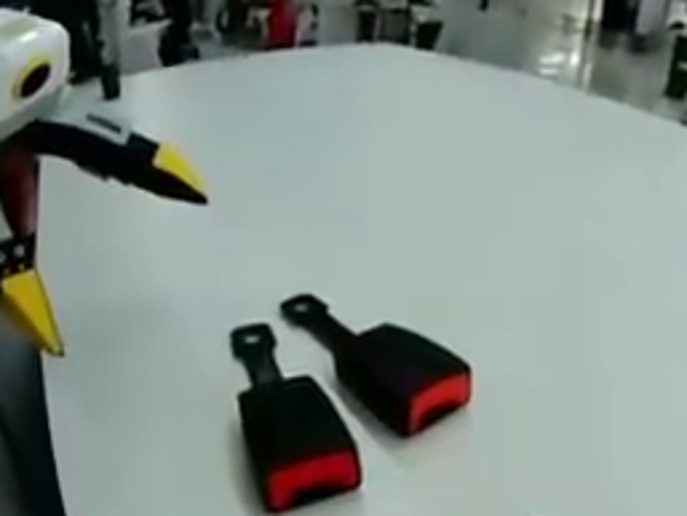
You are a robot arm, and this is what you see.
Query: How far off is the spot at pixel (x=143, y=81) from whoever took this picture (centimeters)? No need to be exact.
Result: 142cm
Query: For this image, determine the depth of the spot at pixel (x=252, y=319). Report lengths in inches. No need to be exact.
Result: 16in
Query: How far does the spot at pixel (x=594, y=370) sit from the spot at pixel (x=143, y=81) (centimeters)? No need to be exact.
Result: 140cm
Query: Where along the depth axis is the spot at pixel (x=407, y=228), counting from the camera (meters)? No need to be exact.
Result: 0.55m
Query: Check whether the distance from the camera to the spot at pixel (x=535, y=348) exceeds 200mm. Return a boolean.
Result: true
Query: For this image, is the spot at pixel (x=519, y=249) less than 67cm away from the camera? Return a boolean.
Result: true
